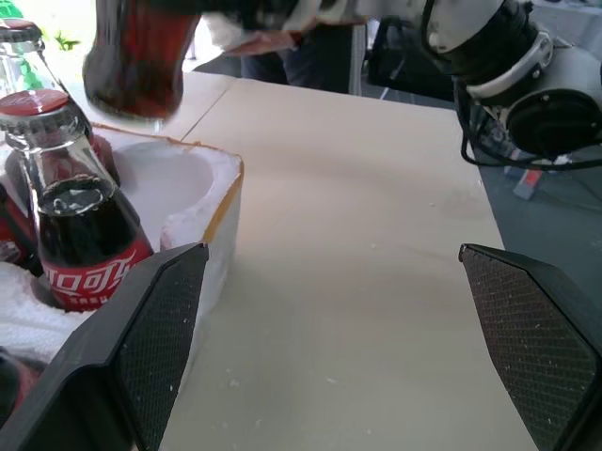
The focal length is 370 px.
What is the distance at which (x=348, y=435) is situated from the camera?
0.231m

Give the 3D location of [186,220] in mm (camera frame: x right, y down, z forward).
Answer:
(-69, -3, 220)

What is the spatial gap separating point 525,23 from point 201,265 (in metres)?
0.286

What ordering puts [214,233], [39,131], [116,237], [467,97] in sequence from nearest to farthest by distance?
[39,131], [116,237], [214,233], [467,97]

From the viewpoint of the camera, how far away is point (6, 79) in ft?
0.701

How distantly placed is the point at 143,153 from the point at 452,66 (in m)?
0.242

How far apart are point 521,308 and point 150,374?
0.073m

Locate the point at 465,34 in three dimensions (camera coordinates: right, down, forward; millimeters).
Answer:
(113, -133, 254)

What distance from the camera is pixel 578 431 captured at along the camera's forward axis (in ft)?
0.201

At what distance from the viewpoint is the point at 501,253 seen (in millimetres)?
87

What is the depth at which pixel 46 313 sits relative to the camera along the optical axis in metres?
0.172

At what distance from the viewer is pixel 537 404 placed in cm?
7.0

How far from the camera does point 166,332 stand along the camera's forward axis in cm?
7.3

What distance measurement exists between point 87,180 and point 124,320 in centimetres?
13.1

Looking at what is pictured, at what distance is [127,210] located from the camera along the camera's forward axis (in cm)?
18.7

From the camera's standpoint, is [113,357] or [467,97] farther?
[467,97]

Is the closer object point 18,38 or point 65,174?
point 65,174

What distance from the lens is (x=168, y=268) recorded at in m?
0.078

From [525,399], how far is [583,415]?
0.014m

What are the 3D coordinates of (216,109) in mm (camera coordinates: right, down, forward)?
(-131, -180, 569)

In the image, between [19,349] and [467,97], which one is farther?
[467,97]

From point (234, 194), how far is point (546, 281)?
204 mm

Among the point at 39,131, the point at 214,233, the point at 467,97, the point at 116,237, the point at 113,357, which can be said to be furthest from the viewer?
the point at 467,97
